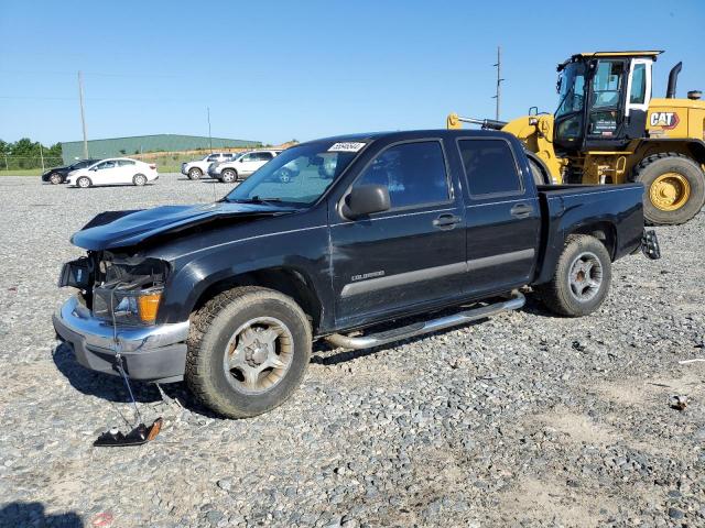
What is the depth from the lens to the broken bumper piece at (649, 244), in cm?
648.8
